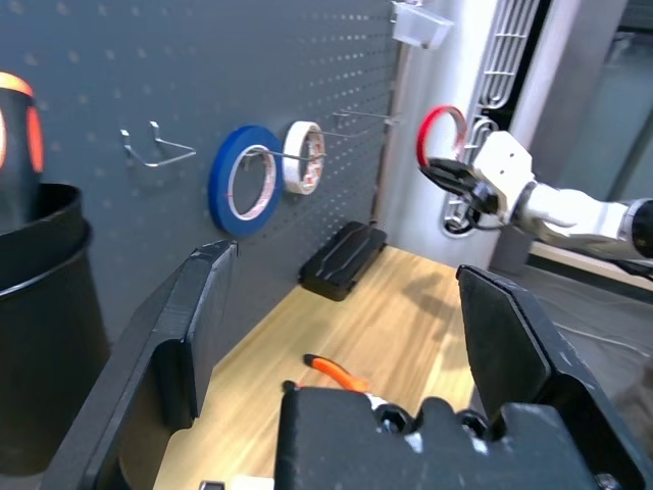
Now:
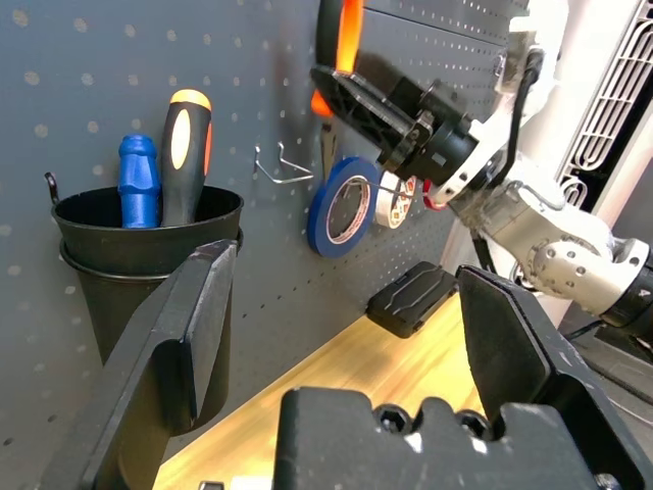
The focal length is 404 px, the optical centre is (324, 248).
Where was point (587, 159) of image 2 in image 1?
[493, 98]
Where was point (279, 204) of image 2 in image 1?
[170, 189]
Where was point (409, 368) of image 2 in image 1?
[347, 329]
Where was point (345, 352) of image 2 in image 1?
[282, 327]
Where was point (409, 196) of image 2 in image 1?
[320, 158]
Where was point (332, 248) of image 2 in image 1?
[243, 225]
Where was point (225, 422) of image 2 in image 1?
hidden
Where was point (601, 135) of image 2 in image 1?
[502, 72]
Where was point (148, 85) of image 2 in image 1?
out of view
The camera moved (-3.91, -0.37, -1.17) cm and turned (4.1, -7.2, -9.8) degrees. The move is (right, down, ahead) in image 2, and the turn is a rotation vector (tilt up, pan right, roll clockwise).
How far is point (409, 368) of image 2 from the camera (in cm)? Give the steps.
Same point in image 1: (347, 329)
Lens distortion: small
Without the rotation = (347, 329) rotated by (-4.1, 7.2, 9.8) degrees = (382, 368)
Disparity in x = 382 - 409 = -27 px
Pixels from centre = 382 - 324 = 58 px
Depth = (focal length · move right - pixels from centre · move ahead) / disparity = (404 · (-3.91) - 58 · (-1.17)) / (-27) = (-1579.64 - (-67.86)) / (-27) = -1511.78 / (-27) = 56.0 cm
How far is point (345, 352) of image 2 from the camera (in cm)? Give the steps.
Same point in image 1: (282, 327)
Lens distortion: small
Without the rotation = (282, 327) rotated by (-4.1, 7.2, 9.8) degrees = (317, 353)
Disparity in x = 317 - 345 = -28 px
Pixels from centre = 317 - 324 = -7 px
Depth = (focal length · move right - pixels from centre · move ahead) / disparity = (404 · (-3.91) - (-7) · (-1.17)) / (-28) = (-1579.64 - 8.19) / (-28) = -1587.83 / (-28) = 56.7 cm
